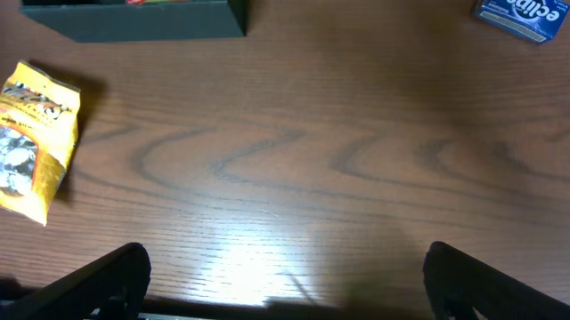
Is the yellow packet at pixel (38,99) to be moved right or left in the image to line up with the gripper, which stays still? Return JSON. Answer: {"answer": "right"}
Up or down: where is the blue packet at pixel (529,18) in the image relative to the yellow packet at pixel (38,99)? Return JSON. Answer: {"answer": "up"}
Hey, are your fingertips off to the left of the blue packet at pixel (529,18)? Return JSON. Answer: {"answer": true}
